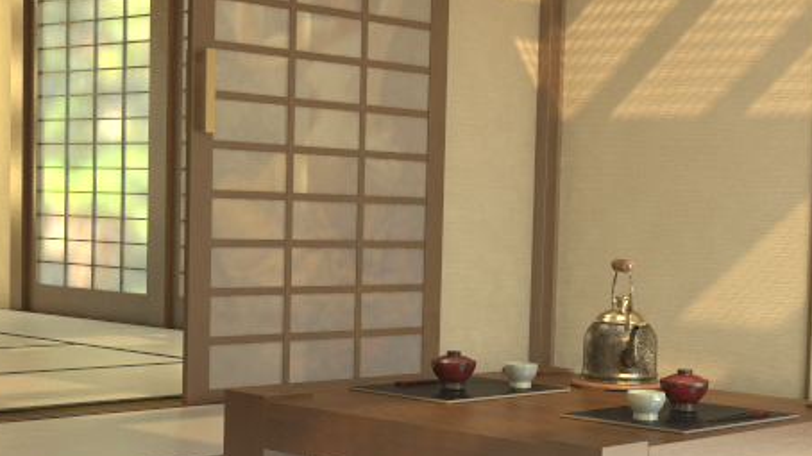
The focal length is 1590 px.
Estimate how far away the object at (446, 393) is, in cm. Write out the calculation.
Opposite edges: (377, 393), (564, 385)
Real span ≈ 41.4 cm
Span in pixels = √((564 − 377)² + (393 − 385)²) = 187 px
Distance from the camera = focal length × real span ÷ span in pixels = 1590 × 41.4 ÷ 187 = 352.0 cm
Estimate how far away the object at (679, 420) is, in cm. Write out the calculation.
Opposite edges: (562, 414), (797, 414)
Real span ≈ 46.8 cm
Span in pixels = 797 − 562 = 235 px
Distance from the camera = focal length × real span ÷ span in pixels = 1590 × 46.8 ÷ 235 = 316.6 cm
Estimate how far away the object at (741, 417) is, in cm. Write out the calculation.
Opposite edges: (706, 419), (769, 412)
Real span ≈ 12.5 cm
Span in pixels = √((769 − 706)² + (419 − 412)²) = 63 px
Distance from the camera = focal length × real span ÷ span in pixels = 1590 × 12.5 ÷ 63 = 315.5 cm
